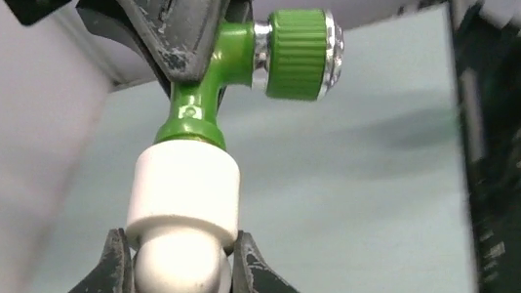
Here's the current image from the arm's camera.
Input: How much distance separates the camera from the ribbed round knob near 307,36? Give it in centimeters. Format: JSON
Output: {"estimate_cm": 17.3}
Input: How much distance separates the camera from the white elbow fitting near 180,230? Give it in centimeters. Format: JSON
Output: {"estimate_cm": 12.7}
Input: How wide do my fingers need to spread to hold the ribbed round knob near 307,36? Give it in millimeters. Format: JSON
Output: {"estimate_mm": 30}
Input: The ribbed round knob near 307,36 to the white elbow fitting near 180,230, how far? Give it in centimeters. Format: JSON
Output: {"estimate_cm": 10.2}
